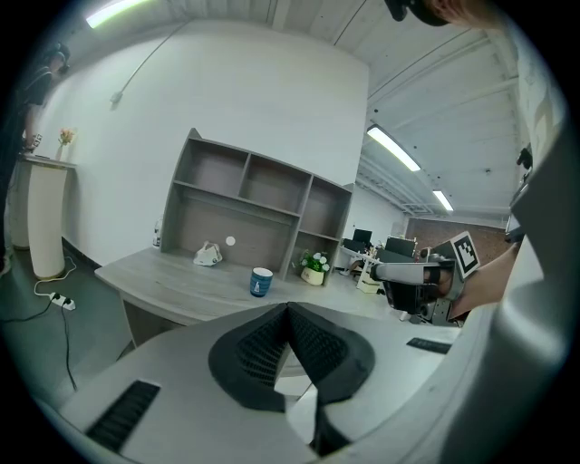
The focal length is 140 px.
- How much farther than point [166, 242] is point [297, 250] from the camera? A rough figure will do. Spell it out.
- Two hundred seventy-eight millimetres
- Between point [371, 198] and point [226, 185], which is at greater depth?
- Point [371, 198]
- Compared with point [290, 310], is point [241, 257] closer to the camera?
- Nope
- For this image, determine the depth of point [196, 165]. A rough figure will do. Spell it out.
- Six hundred five millimetres
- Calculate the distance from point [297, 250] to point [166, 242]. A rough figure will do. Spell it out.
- Seven hundred thirteen millimetres
